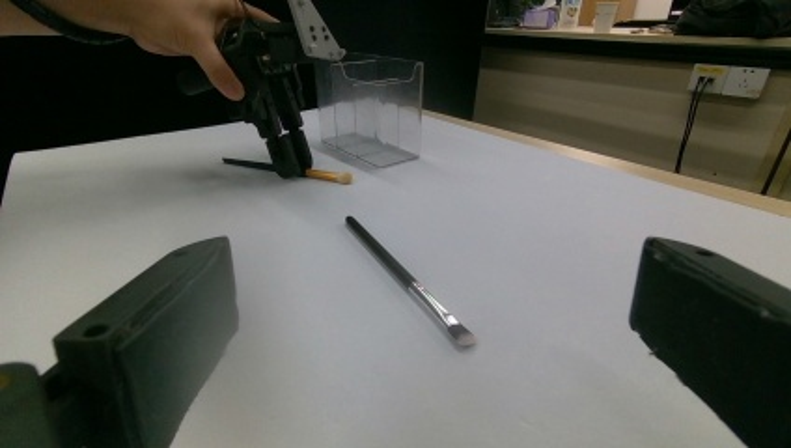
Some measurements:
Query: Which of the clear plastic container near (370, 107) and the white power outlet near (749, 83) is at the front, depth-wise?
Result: the clear plastic container
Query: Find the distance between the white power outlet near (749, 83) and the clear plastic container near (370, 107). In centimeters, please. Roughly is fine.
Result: 127 cm
